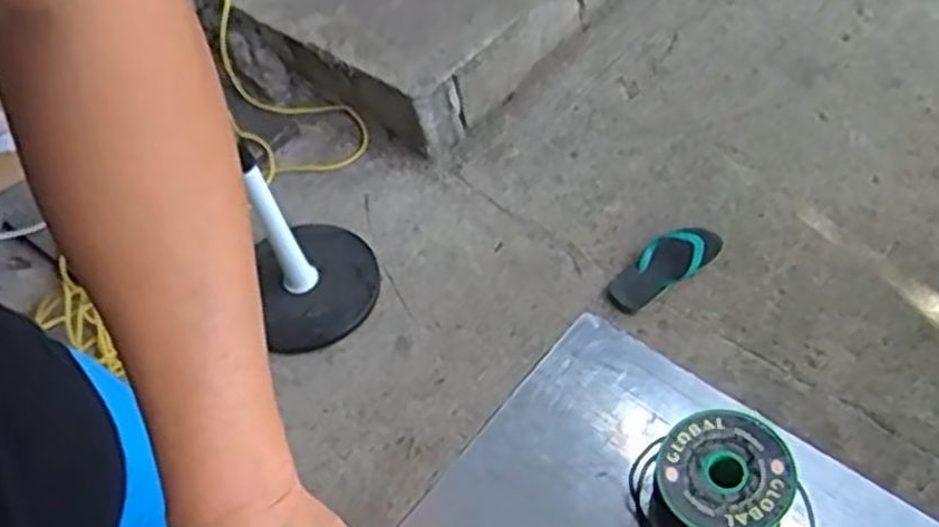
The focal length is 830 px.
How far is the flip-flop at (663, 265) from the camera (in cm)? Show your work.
Edge pixels: (609, 302), (716, 233)
True span: about 22.9 cm
Apparent span = sqrt((716 - 609)^2 + (302 - 233)^2) = 127 px
Distance from the camera = focal length * true span / apparent span = 830 * 22.9 / 127 = 149.7 cm
